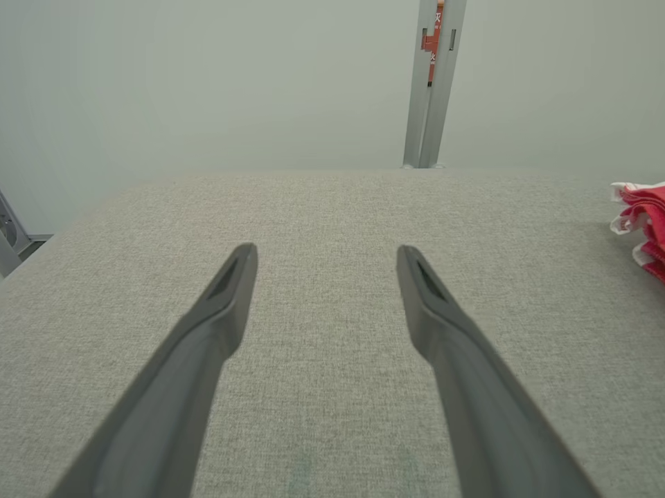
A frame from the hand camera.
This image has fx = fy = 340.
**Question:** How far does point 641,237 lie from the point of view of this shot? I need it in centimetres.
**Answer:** Close to 29.3 centimetres.

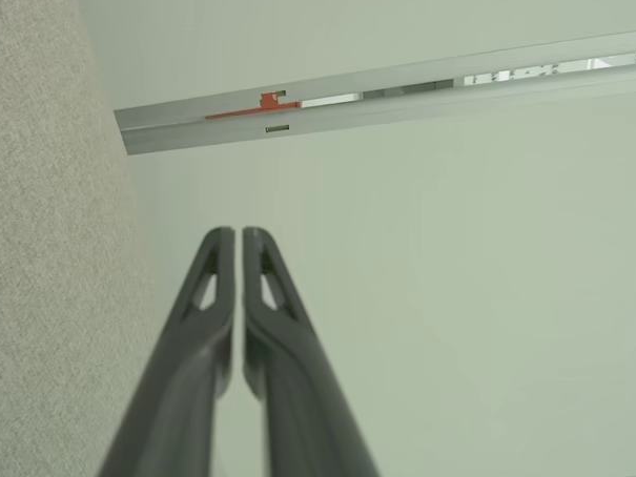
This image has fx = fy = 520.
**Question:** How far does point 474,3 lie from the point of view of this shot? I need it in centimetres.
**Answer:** Close to 67.7 centimetres.

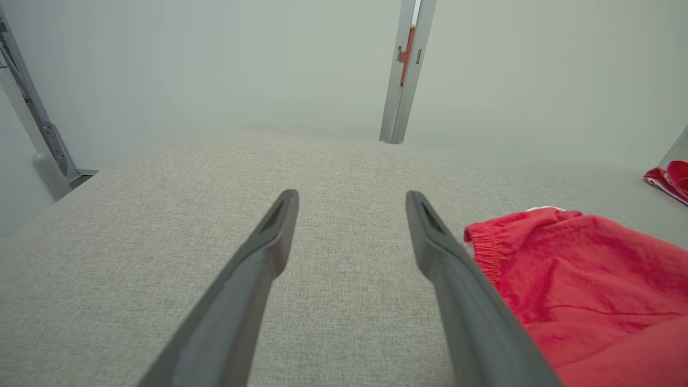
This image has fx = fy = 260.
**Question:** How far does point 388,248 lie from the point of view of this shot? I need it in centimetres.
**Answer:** Close to 24.9 centimetres.

